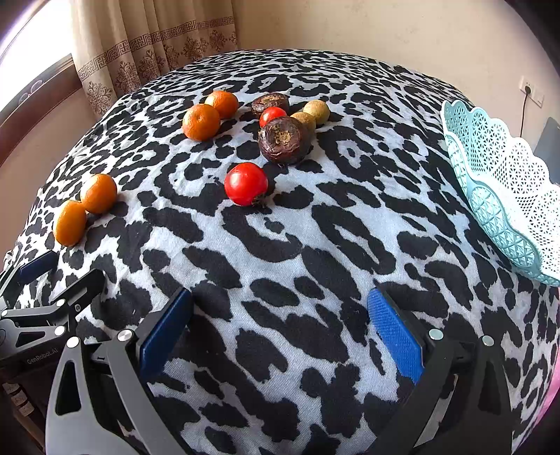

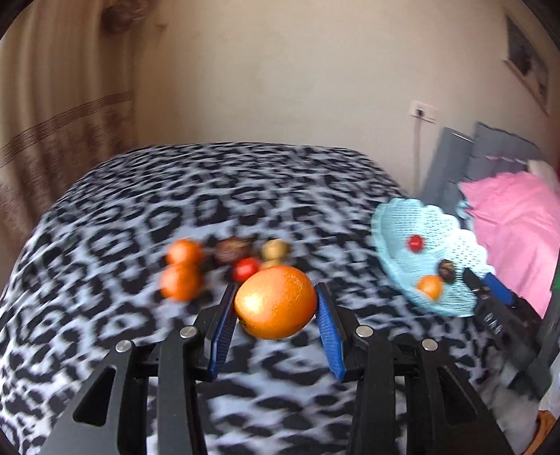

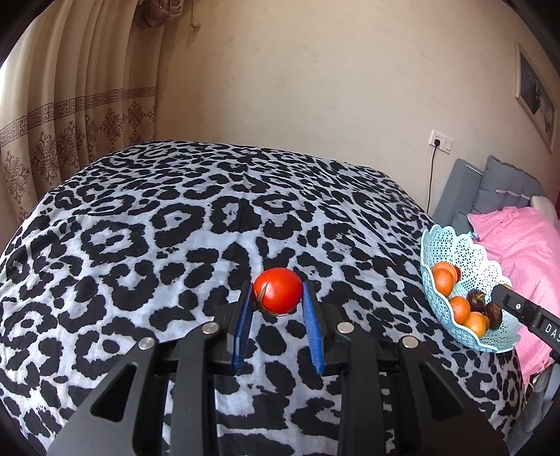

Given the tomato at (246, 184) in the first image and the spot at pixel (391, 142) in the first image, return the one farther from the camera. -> the spot at pixel (391, 142) in the first image
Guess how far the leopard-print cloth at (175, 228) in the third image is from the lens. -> 23.3 cm
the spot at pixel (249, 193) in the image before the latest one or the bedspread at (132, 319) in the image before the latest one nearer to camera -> the bedspread at (132, 319) in the image before the latest one
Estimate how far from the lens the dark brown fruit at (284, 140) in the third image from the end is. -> 15.5 cm
